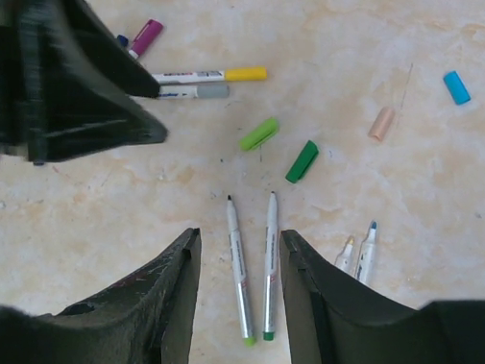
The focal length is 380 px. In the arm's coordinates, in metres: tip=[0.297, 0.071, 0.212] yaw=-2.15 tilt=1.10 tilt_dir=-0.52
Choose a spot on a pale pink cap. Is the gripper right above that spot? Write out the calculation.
Pale pink cap: at (384, 118)
Spot straight below the gripper: (268, 254)
Gap right in the picture ≈ 0.109 m
Gap up in the picture ≈ 0.122 m
Picture right, in the arm's axes = (cos(yaw), sin(yaw)) = (cos(-2.15), sin(-2.15)) = (-0.547, -0.837)
Picture up, in the arm's axes = (-sin(yaw), cos(yaw)) = (0.837, -0.547)
Move = gap right × picture right + gap up × picture up = 0.109 × (-0.547, -0.837) + 0.122 × (0.837, -0.547) = (0.042, -0.158) m
New position = tip + move = (0.297, 0.071) + (0.042, -0.158) = (0.339, -0.087) m
Length of the move = √(0.042² + (-0.158)²) = 0.163 m
Lined up (within 0.02 m)? 0.163 ≥ 0.02, so no
